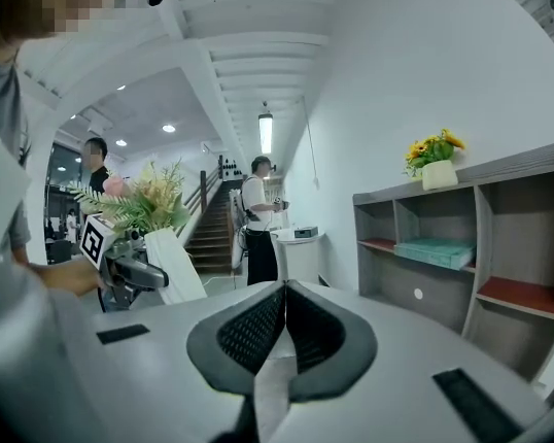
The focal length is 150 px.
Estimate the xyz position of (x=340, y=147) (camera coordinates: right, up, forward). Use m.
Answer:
(0.488, 0.567, 1.071)

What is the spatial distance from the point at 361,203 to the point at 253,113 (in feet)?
7.24

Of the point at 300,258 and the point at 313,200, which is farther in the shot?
the point at 313,200

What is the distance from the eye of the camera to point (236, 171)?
14.388ft

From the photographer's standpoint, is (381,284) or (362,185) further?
(362,185)

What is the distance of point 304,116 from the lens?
1.80 metres

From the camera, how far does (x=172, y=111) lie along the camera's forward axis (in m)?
2.30

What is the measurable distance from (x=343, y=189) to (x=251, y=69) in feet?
5.27

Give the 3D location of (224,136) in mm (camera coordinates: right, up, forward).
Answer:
(-888, 1398, 2332)

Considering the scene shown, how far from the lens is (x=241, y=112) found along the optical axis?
2022 mm

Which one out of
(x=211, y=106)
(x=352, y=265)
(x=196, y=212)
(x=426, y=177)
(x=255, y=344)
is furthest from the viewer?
(x=196, y=212)

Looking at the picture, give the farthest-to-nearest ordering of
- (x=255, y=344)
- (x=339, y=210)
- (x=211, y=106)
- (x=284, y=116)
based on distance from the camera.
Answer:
1. (x=284, y=116)
2. (x=211, y=106)
3. (x=339, y=210)
4. (x=255, y=344)

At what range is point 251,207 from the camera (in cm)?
152.2

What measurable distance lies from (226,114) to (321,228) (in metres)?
1.98

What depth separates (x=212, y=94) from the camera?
1354mm

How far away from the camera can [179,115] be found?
2.49m

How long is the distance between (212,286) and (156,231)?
8.152 ft

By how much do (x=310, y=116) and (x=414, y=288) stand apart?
1.90 m

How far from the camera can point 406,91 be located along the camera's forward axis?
0.38m

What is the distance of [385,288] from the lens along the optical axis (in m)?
0.70

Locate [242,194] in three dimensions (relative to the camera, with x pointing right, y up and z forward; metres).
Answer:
(-0.360, 0.280, 1.592)

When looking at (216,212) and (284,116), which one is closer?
(284,116)

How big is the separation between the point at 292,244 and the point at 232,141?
7.360 ft
